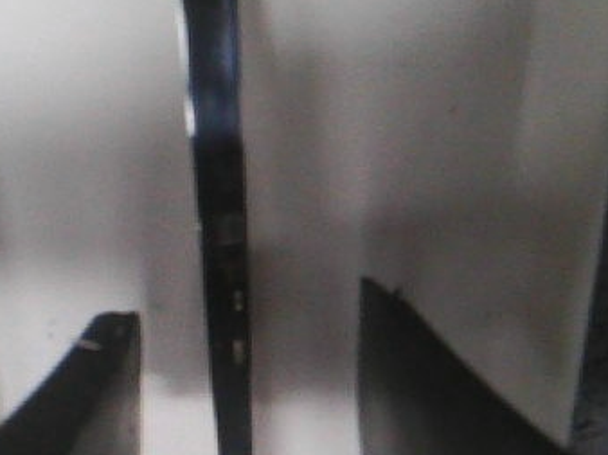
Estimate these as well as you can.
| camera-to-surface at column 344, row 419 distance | 0.14 meters. |
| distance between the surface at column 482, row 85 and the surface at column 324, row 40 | 0.02 meters. |
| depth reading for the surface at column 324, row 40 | 0.12 meters. |
